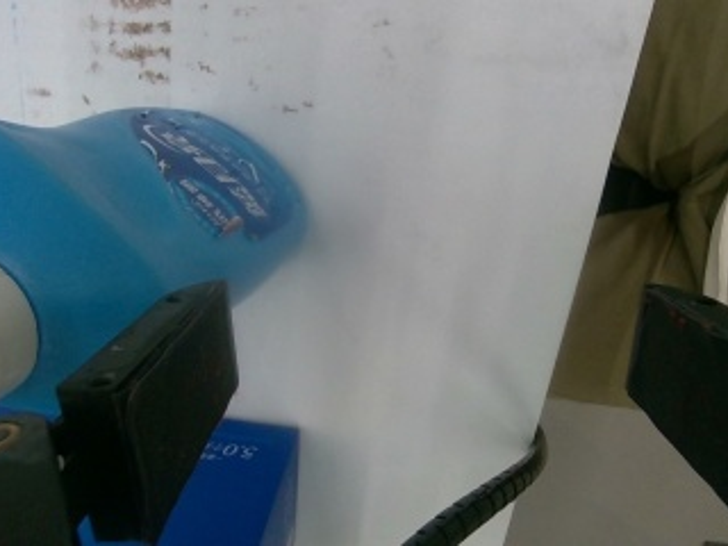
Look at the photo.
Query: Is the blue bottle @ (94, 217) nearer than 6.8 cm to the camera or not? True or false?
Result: False.
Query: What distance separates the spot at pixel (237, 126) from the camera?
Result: Its depth is about 24.9 cm.
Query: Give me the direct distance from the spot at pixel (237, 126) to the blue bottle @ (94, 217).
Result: Best guess: 15.7 cm.
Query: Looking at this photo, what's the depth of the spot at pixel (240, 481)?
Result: 25.3 cm or so.
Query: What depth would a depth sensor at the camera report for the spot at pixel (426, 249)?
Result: 26.2 cm or so.
